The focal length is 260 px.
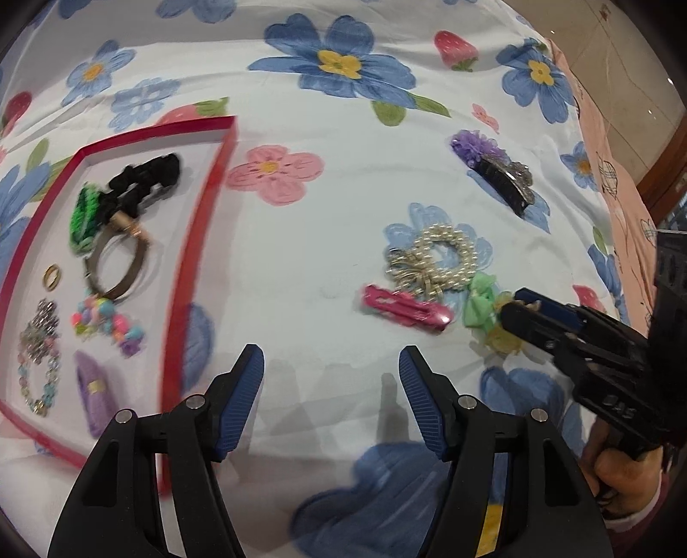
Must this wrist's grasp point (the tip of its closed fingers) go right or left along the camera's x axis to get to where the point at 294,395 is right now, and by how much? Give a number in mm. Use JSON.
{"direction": "left", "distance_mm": 19}

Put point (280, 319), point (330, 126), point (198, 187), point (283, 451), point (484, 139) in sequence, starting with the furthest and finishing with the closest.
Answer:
1. point (484, 139)
2. point (330, 126)
3. point (198, 187)
4. point (280, 319)
5. point (283, 451)

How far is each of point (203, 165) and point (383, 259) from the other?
6.96 inches

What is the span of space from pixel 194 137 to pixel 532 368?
36.3 centimetres

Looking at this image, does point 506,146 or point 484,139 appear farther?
point 506,146

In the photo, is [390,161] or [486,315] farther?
[390,161]

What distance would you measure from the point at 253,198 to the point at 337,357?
13.2 cm

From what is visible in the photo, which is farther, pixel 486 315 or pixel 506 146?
pixel 506 146

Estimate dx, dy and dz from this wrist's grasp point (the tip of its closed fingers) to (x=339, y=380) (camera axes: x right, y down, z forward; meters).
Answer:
(0.005, 0.019, 0.007)

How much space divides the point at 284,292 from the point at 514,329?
0.142 meters

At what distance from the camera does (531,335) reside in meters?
0.117

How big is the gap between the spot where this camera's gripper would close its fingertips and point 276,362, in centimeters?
3.1

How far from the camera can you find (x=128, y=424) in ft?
0.184

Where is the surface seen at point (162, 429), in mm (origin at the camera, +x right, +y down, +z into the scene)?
(-55, 48, 63)

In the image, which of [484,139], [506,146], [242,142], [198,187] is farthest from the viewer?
[506,146]

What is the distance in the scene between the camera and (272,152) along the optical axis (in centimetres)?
21.9

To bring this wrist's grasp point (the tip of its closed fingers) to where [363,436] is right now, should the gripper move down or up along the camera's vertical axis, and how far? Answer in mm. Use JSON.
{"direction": "down", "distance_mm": 46}

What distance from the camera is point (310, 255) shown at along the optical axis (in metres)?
0.175

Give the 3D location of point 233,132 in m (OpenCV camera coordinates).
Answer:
(-0.088, -0.135, 0.200)

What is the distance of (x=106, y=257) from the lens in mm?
147

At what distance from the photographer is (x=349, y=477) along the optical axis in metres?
0.094

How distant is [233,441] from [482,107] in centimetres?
65.1

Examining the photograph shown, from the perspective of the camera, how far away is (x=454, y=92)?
393mm

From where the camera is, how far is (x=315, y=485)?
0.103 m

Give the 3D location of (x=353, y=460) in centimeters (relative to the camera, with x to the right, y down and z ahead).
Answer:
(1.1, 9.1, 11.3)

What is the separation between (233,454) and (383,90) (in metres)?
0.458

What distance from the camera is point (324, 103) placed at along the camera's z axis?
0.876 ft
